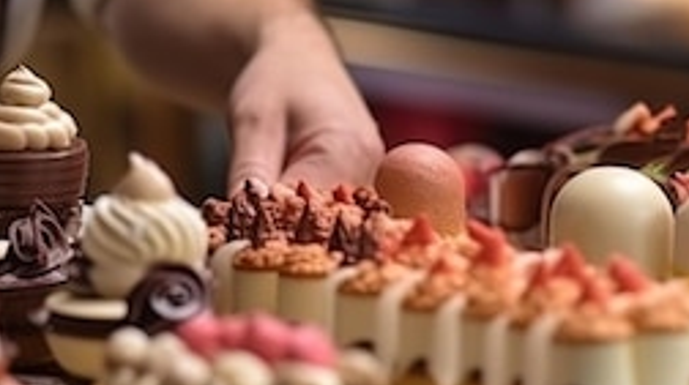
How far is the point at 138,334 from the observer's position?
1929 millimetres

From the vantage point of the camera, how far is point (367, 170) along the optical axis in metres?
2.82

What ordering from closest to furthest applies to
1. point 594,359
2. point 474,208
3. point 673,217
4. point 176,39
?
point 594,359 < point 673,217 < point 474,208 < point 176,39

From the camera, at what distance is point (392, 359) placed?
202cm

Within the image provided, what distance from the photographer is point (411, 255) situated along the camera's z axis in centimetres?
212

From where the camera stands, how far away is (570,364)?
6.27 ft

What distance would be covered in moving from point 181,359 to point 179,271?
20cm

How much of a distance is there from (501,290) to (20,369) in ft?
1.27

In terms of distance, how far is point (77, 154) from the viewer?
2.36 metres

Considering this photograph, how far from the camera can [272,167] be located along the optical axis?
275cm

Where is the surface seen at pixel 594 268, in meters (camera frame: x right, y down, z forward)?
(0.16, 0.05, 2.11)

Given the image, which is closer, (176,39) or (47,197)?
(47,197)

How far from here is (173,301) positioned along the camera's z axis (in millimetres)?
2026

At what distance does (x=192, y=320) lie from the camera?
197 centimetres

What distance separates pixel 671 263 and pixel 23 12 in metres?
1.20

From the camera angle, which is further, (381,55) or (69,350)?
(381,55)

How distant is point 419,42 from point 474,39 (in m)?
0.12

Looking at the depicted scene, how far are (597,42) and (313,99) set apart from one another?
119 inches

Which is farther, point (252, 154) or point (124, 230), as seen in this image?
point (252, 154)

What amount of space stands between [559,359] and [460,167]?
0.76 meters

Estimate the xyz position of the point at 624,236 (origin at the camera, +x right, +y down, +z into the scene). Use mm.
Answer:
(189, 29, 2265)

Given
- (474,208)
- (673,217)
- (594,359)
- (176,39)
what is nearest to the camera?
(594,359)

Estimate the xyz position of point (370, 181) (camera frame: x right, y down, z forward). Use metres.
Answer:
(0.02, -0.01, 2.80)
